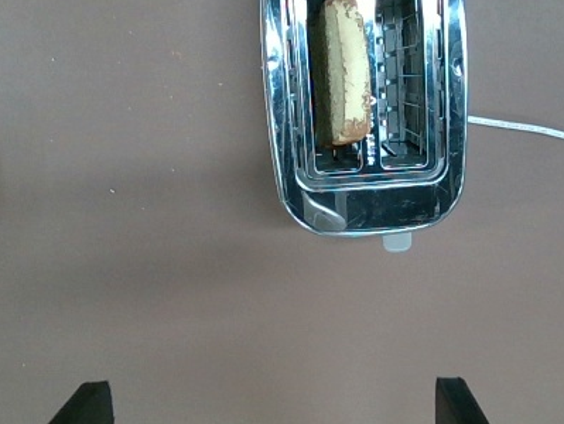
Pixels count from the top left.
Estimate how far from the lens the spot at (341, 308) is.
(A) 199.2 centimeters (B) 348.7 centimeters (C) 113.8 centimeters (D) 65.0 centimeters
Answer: (D) 65.0 centimeters
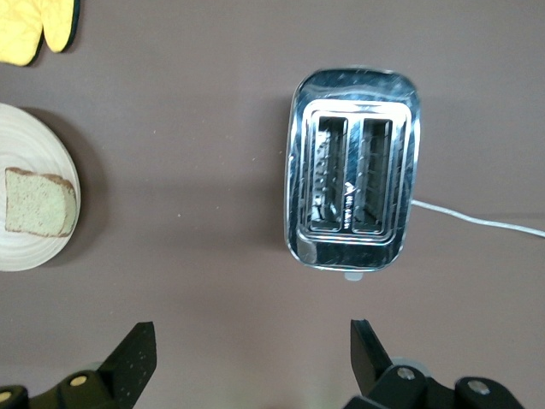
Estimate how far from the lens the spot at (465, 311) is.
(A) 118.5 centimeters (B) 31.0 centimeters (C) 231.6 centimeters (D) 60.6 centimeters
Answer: (D) 60.6 centimeters
